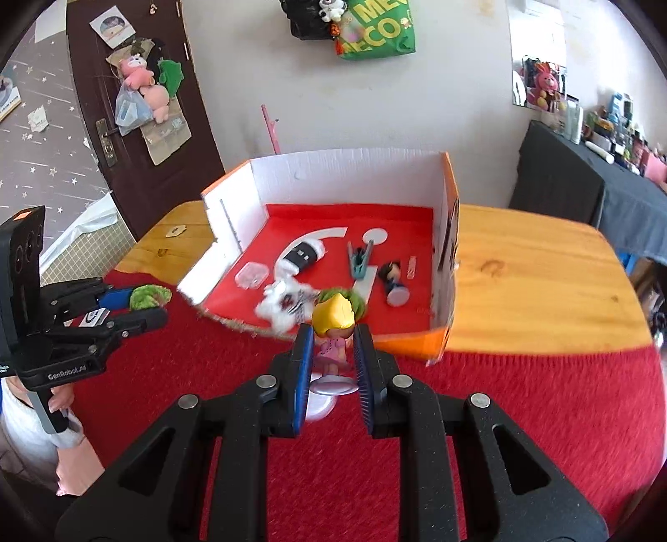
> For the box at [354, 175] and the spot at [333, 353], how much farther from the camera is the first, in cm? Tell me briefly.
21.8 centimeters, approximately.
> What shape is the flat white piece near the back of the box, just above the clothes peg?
Round, like a disc.
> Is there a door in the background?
Yes, a dark brown one.
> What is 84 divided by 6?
14
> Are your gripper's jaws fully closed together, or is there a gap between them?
They are open, with a gap between them.
